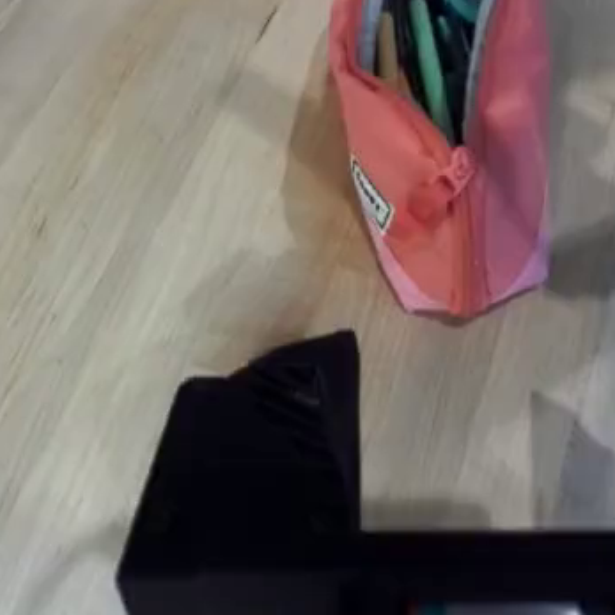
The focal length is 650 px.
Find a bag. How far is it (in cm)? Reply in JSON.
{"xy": [454, 197], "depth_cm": 25.5}
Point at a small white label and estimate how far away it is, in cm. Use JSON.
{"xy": [380, 208], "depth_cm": 30.3}
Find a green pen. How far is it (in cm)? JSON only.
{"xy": [419, 6], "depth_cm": 34.6}
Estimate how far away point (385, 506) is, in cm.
29.2
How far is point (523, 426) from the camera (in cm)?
31.0
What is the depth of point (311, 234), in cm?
33.8
